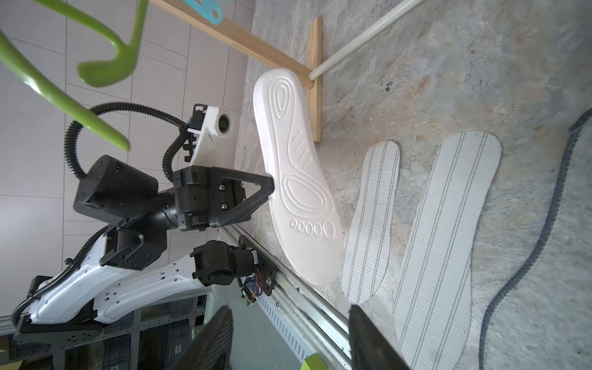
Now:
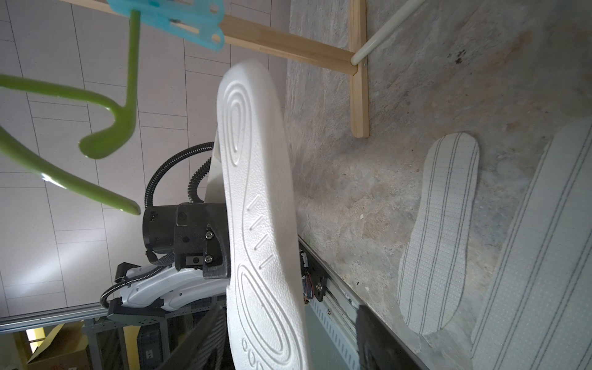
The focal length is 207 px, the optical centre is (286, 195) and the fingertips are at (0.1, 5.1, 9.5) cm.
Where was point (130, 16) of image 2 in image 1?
out of view
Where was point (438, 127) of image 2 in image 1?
[373, 136]
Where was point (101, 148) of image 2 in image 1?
[101, 77]
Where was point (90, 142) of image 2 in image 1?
[90, 68]
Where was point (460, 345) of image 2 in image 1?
[385, 305]
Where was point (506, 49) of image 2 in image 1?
[416, 85]
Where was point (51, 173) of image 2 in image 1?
[39, 81]
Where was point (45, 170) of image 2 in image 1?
[34, 76]
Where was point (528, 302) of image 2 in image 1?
[428, 260]
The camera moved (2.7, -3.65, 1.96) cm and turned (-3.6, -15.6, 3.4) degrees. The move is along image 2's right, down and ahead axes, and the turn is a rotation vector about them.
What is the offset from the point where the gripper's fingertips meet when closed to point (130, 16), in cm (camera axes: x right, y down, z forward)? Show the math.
Same point in image 1: out of view, so can't triangulate
Estimated depth ≈ 10.9 cm
Right of the camera ≈ -8.2 cm
Down from the camera ≈ -8.8 cm
Offset = (right, down, depth) − fingertips = (-8.2, -8.8, 10.9) − (0.1, 5.1, 9.5) = (-8.3, -13.9, 1.4) cm
Between the fingers? no
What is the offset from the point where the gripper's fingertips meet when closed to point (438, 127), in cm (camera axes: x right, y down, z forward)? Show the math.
Same point in image 1: (373, 136)
Lens distortion: small
Without the rotation = (373, 136) rotated by (3.6, 15.6, -3.4) degrees = (448, 102)
Shift in y = 102 − 127 = -25 px
Pixels from centre = 102 − 195 = -93 px
Depth = (focal length × move down − pixels from centre × move ahead) ÷ shift = (207 × (-3.65) − (-93) × 1.96) ÷ (-25) = (-755.55 − (-182.28)) ÷ (-25) = -573.27 ÷ (-25) = 22.9 cm
Right of the camera ≈ 16.9 cm
Down from the camera ≈ -7.2 cm
Offset = (right, down, depth) − fingertips = (16.9, -7.2, 22.9) − (0.1, 5.1, 9.5) = (16.8, -12.3, 13.4) cm
Between the fingers? no
